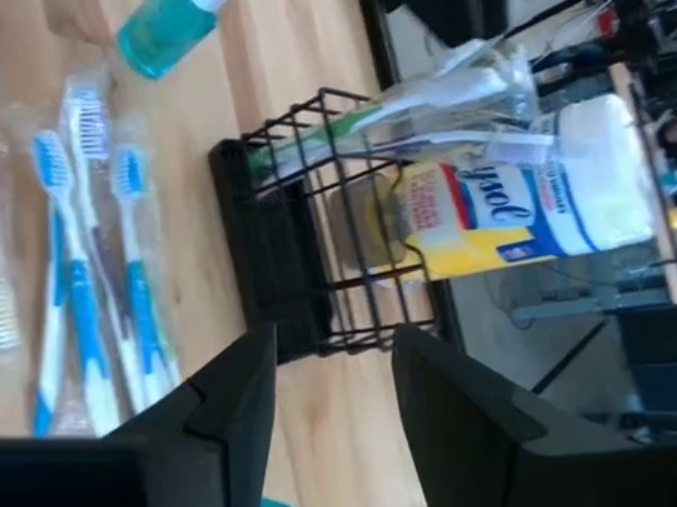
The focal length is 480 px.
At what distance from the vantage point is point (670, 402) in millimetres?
4538

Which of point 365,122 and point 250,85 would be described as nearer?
point 365,122

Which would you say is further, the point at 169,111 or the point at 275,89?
the point at 275,89

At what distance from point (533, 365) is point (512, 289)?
50.8 centimetres

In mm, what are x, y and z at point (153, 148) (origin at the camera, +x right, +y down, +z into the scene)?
(-116, -66, 293)

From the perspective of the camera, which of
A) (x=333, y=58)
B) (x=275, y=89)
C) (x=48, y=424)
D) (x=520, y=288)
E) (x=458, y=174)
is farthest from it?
(x=520, y=288)

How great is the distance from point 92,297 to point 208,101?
174 millimetres

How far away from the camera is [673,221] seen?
2732mm

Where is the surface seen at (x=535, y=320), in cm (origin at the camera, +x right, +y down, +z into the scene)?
(133.9, 46.6, 345.5)

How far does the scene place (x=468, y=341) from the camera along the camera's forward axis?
2.62 meters

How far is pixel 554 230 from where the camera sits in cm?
34.4

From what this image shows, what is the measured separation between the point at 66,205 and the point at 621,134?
1.116ft

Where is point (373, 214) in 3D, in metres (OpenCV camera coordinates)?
(0.023, -0.027, 0.342)

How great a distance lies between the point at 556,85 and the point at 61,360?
3.58 meters

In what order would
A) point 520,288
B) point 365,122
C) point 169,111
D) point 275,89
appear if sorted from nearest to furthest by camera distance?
point 365,122, point 169,111, point 275,89, point 520,288

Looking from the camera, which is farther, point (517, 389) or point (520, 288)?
point (520, 288)

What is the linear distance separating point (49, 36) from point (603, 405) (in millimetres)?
4856

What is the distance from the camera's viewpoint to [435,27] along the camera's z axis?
0.16 m

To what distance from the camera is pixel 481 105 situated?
0.719 ft

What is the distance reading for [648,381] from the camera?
4.68m

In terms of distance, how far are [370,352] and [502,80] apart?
271mm

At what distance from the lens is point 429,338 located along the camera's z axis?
9.8 centimetres

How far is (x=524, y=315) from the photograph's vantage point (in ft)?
10.57
